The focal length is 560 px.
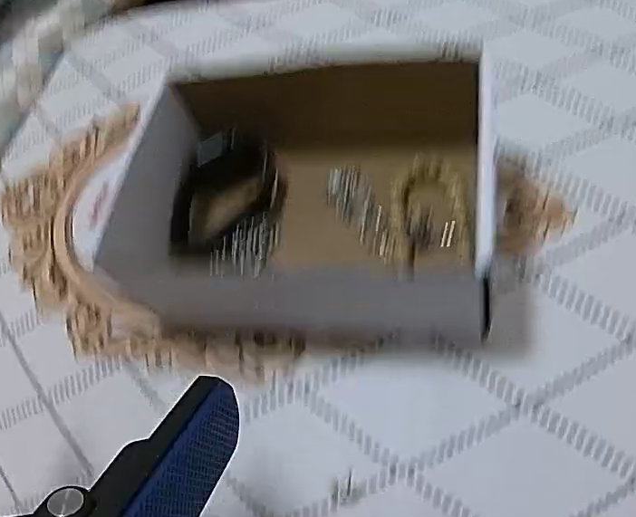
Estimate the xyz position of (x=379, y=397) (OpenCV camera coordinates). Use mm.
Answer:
(27, 65, 255)

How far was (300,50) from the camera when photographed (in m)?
0.389

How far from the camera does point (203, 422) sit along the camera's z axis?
0.101m

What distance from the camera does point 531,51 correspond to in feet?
1.102

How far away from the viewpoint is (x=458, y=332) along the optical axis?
0.250 m

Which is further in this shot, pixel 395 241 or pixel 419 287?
pixel 395 241

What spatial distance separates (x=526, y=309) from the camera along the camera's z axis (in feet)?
0.835

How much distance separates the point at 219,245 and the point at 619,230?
0.704 ft

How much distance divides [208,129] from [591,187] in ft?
0.737

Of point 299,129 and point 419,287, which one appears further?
point 299,129

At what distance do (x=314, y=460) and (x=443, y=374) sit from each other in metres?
0.073

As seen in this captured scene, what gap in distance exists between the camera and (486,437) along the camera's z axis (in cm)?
23.2

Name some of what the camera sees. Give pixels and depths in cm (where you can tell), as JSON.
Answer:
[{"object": "patterned table", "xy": [563, 424], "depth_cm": 22.4}, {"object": "beige bead bracelet", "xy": [427, 188]}, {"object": "silver chain", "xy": [359, 197]}, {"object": "black band", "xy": [227, 193]}, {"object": "white cardboard box", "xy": [309, 292], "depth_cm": 23.2}]

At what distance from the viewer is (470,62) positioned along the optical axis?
0.830 feet

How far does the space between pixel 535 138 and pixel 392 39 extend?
13.4 centimetres

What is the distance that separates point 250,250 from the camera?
1.006 ft

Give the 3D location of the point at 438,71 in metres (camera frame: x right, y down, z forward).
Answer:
(0.058, -0.093, 0.262)

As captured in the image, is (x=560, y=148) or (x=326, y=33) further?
(x=326, y=33)
